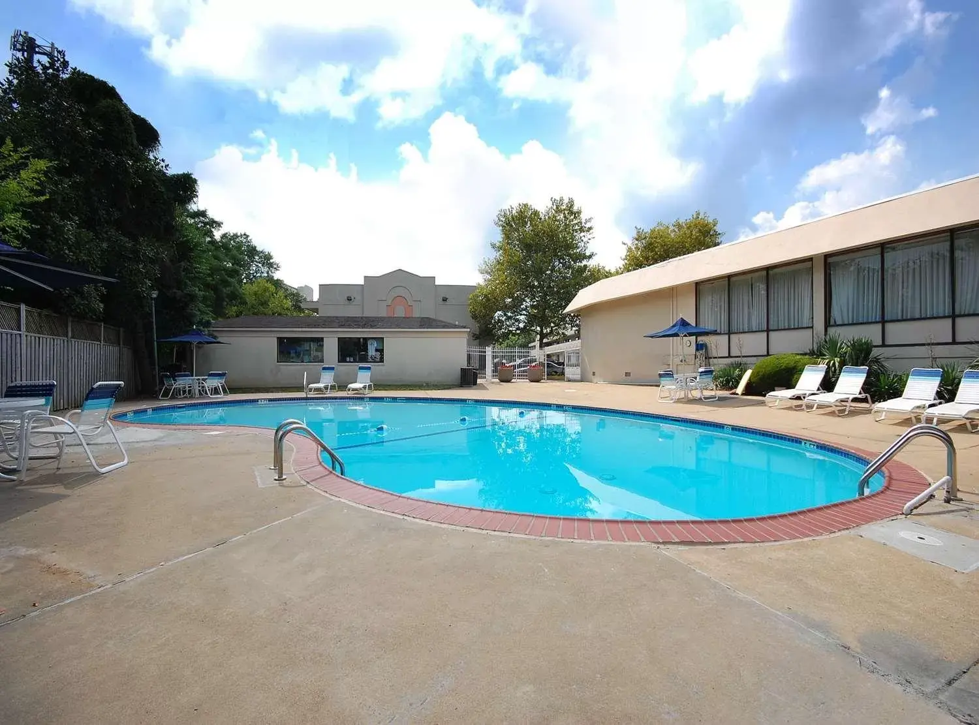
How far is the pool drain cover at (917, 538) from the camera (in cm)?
316.0
